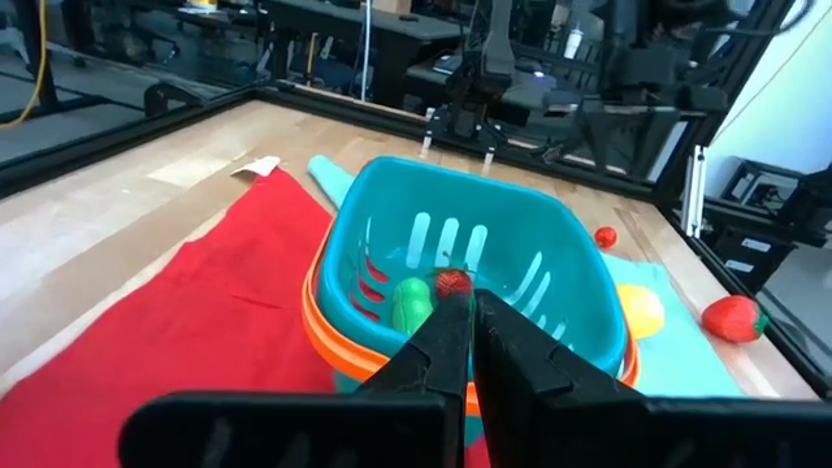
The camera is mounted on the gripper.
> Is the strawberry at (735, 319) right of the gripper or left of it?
right
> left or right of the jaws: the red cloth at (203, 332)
left
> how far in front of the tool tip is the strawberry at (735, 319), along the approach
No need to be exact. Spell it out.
two hundred forty-one millimetres
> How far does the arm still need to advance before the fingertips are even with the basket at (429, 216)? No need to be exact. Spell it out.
two hundred sixty-four millimetres
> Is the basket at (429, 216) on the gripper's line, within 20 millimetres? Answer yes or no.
no
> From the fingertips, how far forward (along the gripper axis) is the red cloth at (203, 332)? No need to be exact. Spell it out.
one hundred twenty-nine millimetres
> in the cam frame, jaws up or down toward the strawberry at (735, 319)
down
